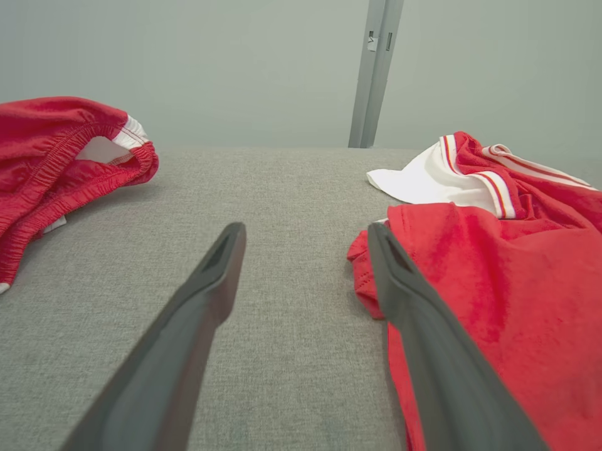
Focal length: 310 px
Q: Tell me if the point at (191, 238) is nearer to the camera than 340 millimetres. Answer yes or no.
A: yes
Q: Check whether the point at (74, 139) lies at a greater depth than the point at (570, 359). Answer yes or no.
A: yes
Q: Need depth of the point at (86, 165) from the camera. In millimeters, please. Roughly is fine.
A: 273 millimetres
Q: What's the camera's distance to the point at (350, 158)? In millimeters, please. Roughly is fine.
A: 418 millimetres
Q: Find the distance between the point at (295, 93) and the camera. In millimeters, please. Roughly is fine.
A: 688 millimetres
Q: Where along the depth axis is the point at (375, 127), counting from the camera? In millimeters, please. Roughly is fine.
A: 759 millimetres
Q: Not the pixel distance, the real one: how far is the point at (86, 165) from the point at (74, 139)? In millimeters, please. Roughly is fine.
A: 27 millimetres
